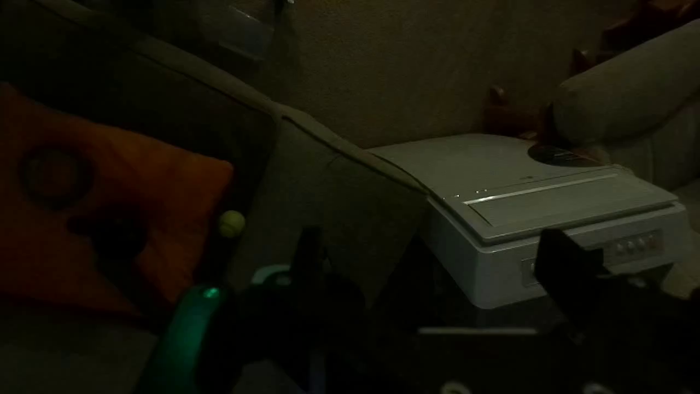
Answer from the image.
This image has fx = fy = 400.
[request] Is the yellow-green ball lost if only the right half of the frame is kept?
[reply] yes
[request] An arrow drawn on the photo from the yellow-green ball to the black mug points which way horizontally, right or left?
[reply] left
